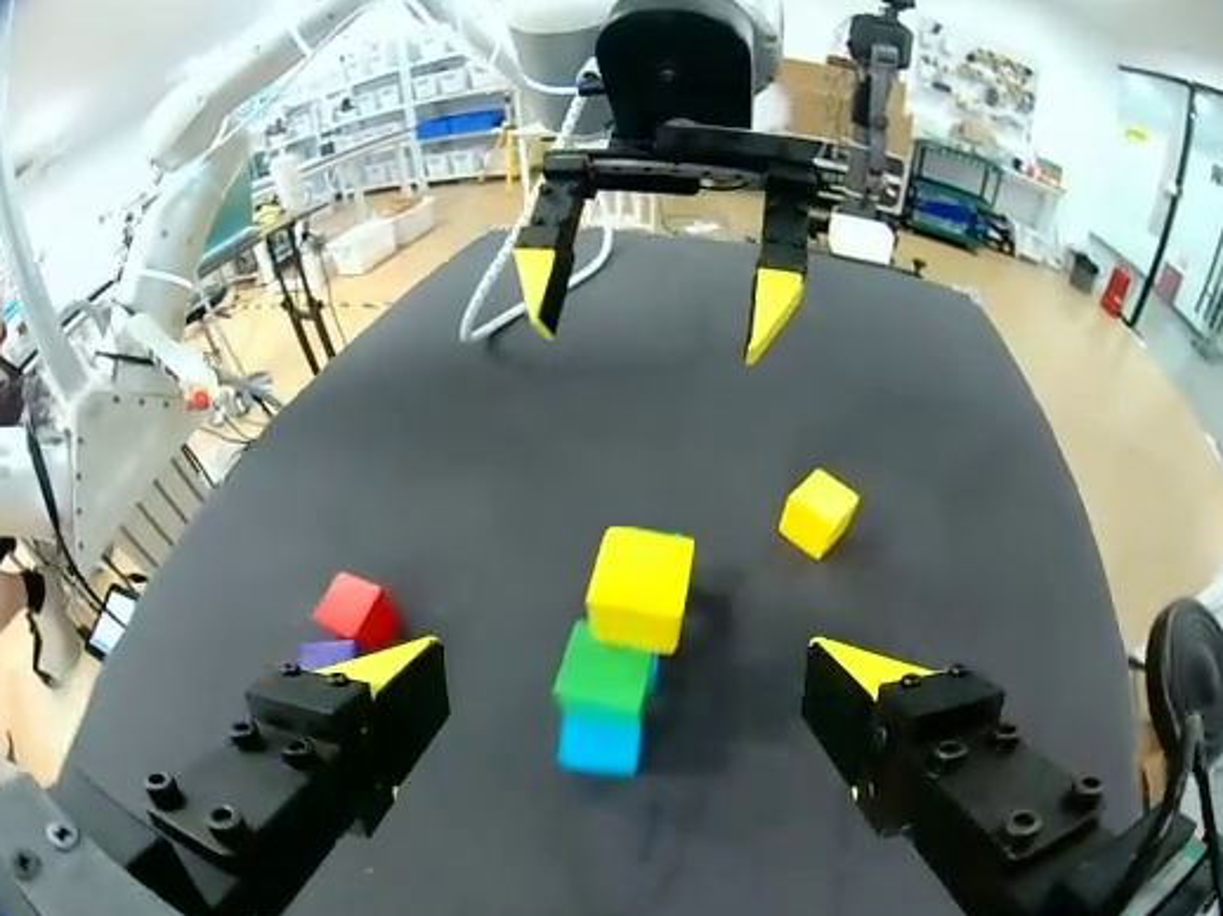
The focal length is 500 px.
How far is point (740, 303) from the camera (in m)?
0.463
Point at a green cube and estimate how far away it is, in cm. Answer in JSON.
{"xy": [598, 676], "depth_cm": 16.2}
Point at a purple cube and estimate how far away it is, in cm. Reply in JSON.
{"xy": [315, 655], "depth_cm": 18.6}
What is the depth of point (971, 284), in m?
2.462
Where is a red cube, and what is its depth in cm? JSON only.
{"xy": [357, 612], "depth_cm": 20.4}
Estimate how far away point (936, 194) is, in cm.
292.3
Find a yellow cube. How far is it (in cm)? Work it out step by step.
Pixel: (641, 577)
Endpoints: (627, 645), (650, 531)
Size in the image = sqrt((650 - 627)**2 + (645 - 531)**2) = 116 px
Physical size ~ 4.0 cm
Depth = focal length * physical size / size in the image = 500 * 4.0 / 116 = 17.2 cm
